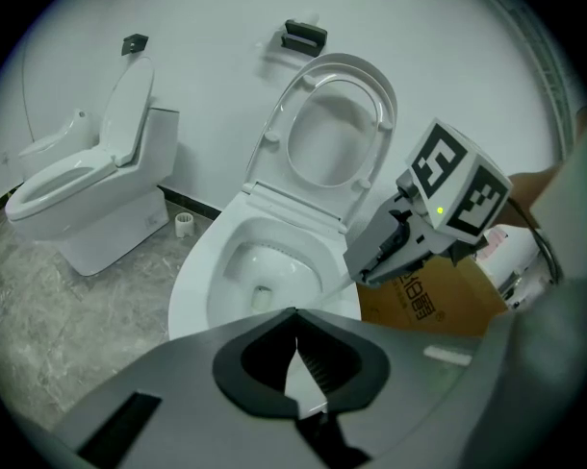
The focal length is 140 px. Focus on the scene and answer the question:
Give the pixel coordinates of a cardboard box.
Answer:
(423, 306)

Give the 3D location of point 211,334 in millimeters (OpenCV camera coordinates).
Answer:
(-42, 52, 60)

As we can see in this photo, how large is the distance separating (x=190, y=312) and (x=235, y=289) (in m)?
0.243

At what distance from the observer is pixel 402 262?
0.143m

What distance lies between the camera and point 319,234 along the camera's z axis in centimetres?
43.7

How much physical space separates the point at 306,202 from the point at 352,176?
0.166 meters

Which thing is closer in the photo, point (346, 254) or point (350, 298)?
point (346, 254)

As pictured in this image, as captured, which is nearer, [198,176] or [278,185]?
[278,185]

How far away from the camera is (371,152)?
0.376 metres

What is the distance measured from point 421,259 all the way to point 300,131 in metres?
0.441

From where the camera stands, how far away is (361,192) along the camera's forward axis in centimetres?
43.4

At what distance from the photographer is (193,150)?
652 millimetres

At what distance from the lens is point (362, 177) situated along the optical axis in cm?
41.0

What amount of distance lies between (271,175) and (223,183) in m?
0.480

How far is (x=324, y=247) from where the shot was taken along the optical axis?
0.410m

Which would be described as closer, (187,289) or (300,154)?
(187,289)

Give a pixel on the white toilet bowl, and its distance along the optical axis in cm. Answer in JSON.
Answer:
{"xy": [189, 289], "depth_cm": 16.6}

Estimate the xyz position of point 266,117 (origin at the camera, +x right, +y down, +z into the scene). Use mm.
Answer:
(-123, -538, 558)

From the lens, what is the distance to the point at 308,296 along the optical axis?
0.443 meters
